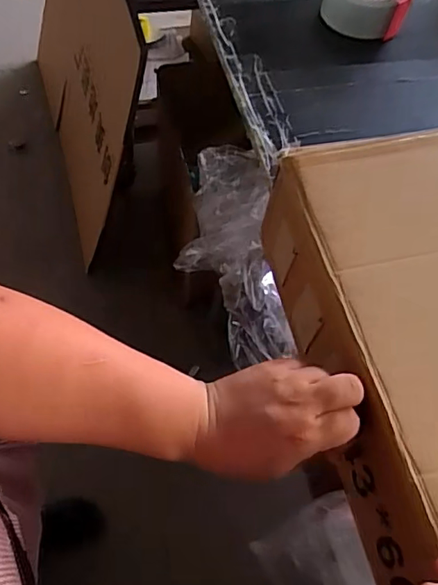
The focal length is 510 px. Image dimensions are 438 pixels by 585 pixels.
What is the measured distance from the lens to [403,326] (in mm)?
404

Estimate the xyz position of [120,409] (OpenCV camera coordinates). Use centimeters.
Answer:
(-7.0, 8.3, 35.3)

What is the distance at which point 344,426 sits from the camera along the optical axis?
1.197 feet

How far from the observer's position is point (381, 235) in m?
0.44

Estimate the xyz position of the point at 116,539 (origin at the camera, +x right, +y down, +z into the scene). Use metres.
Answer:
(-0.227, 0.547, 1.094)

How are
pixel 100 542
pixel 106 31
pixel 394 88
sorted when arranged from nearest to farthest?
pixel 394 88 → pixel 100 542 → pixel 106 31

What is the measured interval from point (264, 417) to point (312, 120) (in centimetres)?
49.1

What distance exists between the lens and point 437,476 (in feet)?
1.15

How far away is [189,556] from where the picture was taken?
1052 mm

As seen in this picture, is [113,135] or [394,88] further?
[113,135]

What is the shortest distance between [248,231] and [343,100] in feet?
0.79

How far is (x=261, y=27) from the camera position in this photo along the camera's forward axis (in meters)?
0.83

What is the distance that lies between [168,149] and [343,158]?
115.7 centimetres

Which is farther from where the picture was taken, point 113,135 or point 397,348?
point 113,135

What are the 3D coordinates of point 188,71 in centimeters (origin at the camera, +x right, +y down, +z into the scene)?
(-8.1, -54.6, 131.2)

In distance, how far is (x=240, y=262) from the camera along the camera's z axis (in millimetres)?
908

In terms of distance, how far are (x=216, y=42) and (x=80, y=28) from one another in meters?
0.84

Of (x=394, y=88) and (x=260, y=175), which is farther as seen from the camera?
(x=260, y=175)

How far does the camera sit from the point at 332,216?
44.5 centimetres

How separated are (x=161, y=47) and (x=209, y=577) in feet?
4.94

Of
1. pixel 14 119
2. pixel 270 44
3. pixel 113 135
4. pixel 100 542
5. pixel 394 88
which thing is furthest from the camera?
pixel 14 119

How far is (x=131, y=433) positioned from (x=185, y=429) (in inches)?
1.54

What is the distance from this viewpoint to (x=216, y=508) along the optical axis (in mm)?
1082
